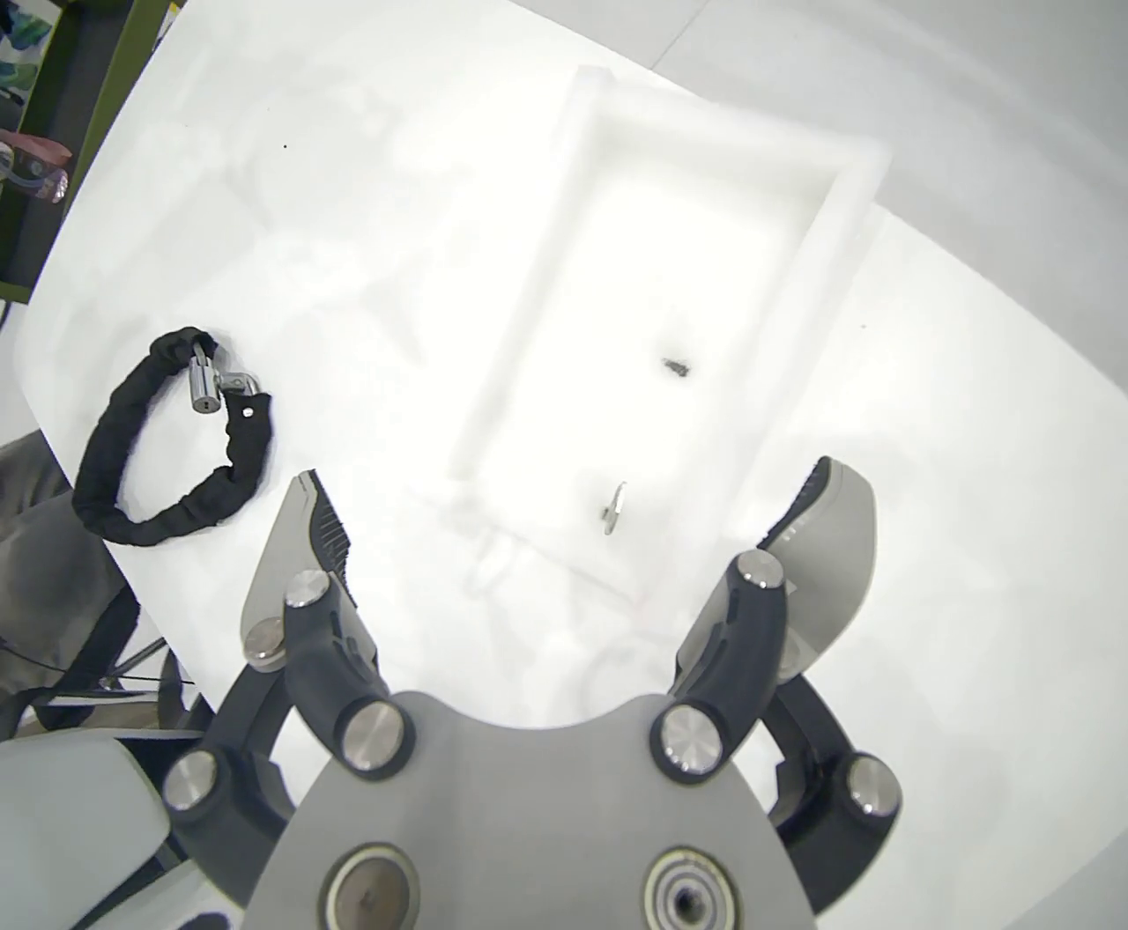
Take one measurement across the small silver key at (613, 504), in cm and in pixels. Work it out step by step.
Actual size ≈ 3.2 cm
Endpoints: (603, 533), (622, 481)
Size in pixels = √((622 − 603)² + (533 − 481)²) = 55 px
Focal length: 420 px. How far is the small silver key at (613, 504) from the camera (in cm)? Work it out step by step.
Depth = focal length × actual size / size in pixels = 420 × 3.2 / 55 = 24.4 cm
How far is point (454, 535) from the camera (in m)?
0.287
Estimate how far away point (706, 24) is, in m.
0.799
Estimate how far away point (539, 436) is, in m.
0.259
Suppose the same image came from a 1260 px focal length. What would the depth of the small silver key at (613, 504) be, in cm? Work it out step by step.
Depth = focal length × actual size / size in pixels = 1260 × 3.2 / 55 = 73.3 cm
